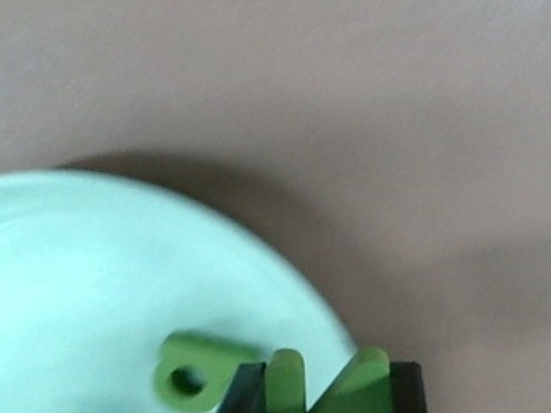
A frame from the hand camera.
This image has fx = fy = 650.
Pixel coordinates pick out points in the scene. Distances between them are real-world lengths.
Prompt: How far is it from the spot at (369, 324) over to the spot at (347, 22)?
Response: approximately 4.0 inches

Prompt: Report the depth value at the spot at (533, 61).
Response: approximately 7.6 inches

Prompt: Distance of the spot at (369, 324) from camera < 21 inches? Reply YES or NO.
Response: YES

